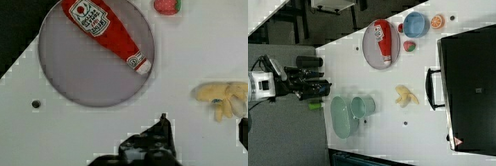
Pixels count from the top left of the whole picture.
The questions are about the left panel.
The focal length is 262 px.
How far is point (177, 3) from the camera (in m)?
0.577
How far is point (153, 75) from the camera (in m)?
0.595
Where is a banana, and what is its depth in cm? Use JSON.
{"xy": [225, 95], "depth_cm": 58.7}
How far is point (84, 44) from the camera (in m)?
0.582
